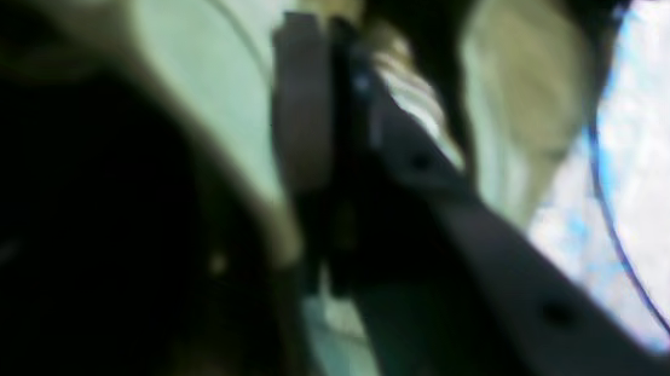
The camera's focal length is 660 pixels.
I'd like the distance from the camera to the spot at pixel column 665, row 34.
A. 41.9 centimetres
B. 21.8 centimetres
A
Distance of the spot at pixel column 633, row 288 from the lens?
A. 39.8 centimetres
B. 60.9 centimetres
A
What is the distance between the spot at pixel column 572, row 197 and the spot at pixel column 633, row 288, measured point to point?
A. 5.3 centimetres
B. 10.2 centimetres
B
How far does the spot at pixel column 660, row 96 sit from the spot at pixel column 665, row 34?
A. 6.7 centimetres
B. 3.9 centimetres
B
Figure out whether the spot at pixel column 660, row 96 or the spot at pixel column 552, row 235 is nearer the camera.
A. the spot at pixel column 552, row 235
B. the spot at pixel column 660, row 96
A
distance camera the spot at pixel column 613, row 206
A. 70.7 centimetres
B. 19.4 centimetres
C. 10.1 centimetres
D. 37.0 centimetres
D
Which sits closer to the camera, the spot at pixel column 572, row 197 or the spot at pixel column 455, row 369, in this frame?
A. the spot at pixel column 572, row 197
B. the spot at pixel column 455, row 369
B
Could you work out the distance between the spot at pixel column 613, row 206 and the spot at pixel column 552, row 235?
A. 7.9 centimetres
B. 3.6 centimetres
C. 1.6 centimetres
A
